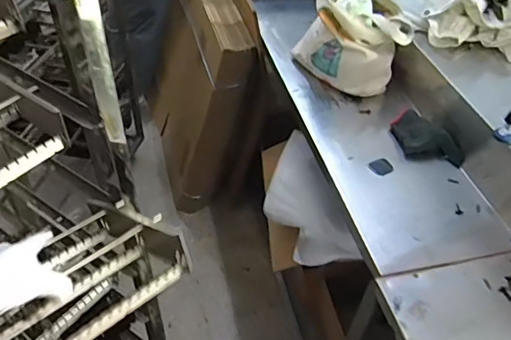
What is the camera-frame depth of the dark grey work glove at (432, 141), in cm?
107.6
